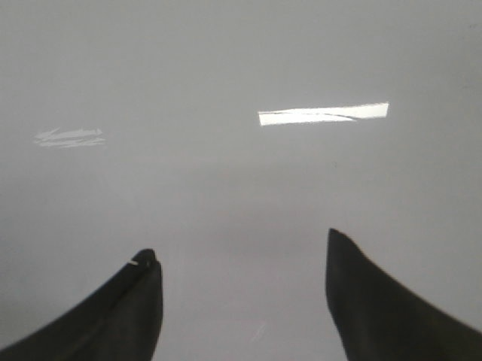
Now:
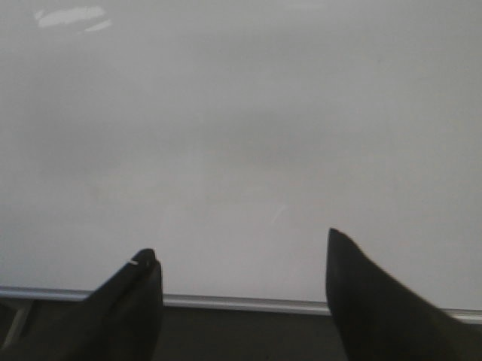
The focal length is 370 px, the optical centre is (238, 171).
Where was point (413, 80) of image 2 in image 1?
[357, 184]
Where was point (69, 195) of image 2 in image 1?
[55, 288]
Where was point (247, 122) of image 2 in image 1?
[225, 217]
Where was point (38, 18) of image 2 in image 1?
[58, 132]
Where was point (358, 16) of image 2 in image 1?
[311, 136]
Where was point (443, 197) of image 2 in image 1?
hidden
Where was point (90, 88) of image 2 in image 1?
[93, 188]
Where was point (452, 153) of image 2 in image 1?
[397, 245]
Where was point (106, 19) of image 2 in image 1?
[115, 134]
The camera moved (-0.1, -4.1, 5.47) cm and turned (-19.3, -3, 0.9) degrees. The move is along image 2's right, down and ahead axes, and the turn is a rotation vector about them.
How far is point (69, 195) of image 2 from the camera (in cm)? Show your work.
In image 1: (55, 288)
Lens distortion: small
Corrected for the turn = (55, 288) rotated by (19.3, 3, -0.9) degrees = (87, 161)
Shift in y = 161 - 195 = -34 px
Pixels from centre = 161 - 171 = -10 px
Depth = (focal length * move down - pixels from centre * move ahead) / shift = (370 * (-4.1) - (-10) * 5.47) / (-34) = (-1517 - (-54.7)) / (-34) = -1462.3 / (-34) = 43.0 cm
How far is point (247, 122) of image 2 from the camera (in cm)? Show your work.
In image 1: (225, 217)
Lens distortion: small
Corrected for the turn = (225, 217) rotated by (19.3, 3, -0.9) degrees = (244, 91)
Shift in y = 91 - 122 = -31 px
Pixels from centre = 91 - 171 = -80 px
Depth = (focal length * move down - pixels from centre * move ahead) / shift = (370 * (-4.1) - (-80) * 5.47) / (-31) = (-1517 - (-437.6)) / (-31) = -1079.4 / (-31) = 34.8 cm
